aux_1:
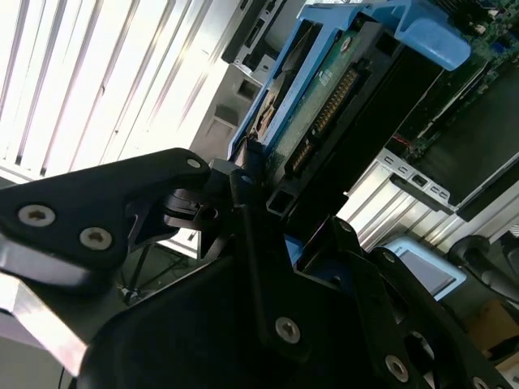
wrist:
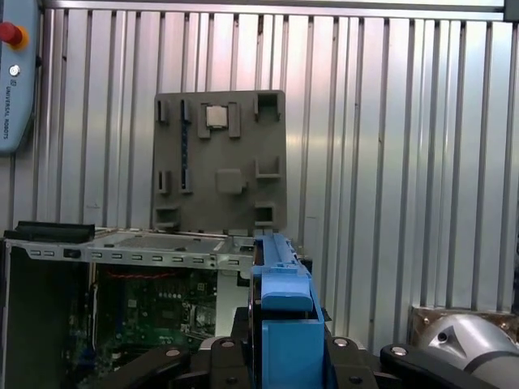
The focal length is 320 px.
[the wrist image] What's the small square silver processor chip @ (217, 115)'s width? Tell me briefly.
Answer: The small square silver processor chip @ (217, 115) is roughly 1.2 inches across.
